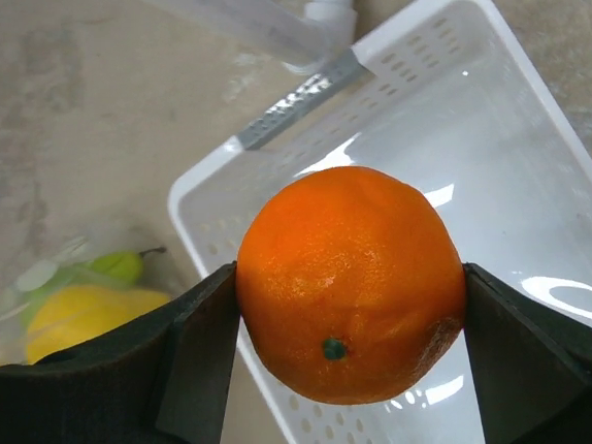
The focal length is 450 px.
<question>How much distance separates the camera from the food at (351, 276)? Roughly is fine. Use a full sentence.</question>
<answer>Measured from the camera, the food at (351, 276) is 0.11 m away.</answer>
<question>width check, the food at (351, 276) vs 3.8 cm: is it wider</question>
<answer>yes</answer>
